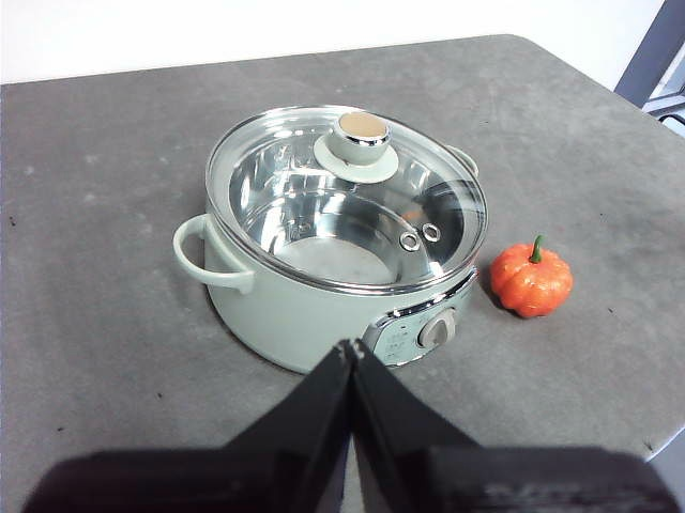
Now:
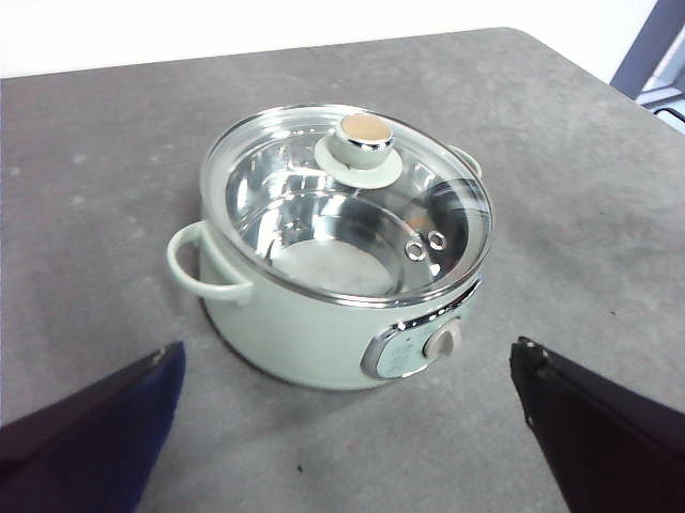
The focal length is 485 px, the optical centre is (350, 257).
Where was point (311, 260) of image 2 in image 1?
[313, 255]
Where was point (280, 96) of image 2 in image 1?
[286, 101]
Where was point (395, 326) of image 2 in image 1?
[391, 314]
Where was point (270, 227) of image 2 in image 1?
[273, 223]
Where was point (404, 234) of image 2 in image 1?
[399, 227]
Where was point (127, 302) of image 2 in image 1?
[136, 294]
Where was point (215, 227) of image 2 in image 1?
[219, 219]
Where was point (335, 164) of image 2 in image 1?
[334, 160]
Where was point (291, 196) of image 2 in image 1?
[293, 194]
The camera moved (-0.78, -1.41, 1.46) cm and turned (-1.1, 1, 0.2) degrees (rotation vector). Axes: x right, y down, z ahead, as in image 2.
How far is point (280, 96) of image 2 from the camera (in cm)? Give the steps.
In image 1: (286, 101)
Lens distortion: small
Corrected for the turn = (286, 101) rotated by (1.1, -1, -0.2) degrees = (276, 90)
Disparity in y = 90 − 96 = -6 px, too small to triangulate
Estimated depth ≈ 74.3 cm
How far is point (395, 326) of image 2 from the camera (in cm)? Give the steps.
In image 1: (391, 314)
Lens distortion: small
Corrected for the turn = (391, 314) rotated by (1.1, -1, -0.2) degrees = (383, 304)
Disparity in y = 304 − 326 = -22 px
Pixels from centre = 304 − 257 = 47 px
Depth = (focal length × move down − pixels from centre × move ahead) ÷ disparity = (485 × (-1.41) − 47 × 1.46) ÷ (-22) = (-683.85 − 68.62) ÷ (-22) = -752.47 ÷ (-22) = 34.2 cm
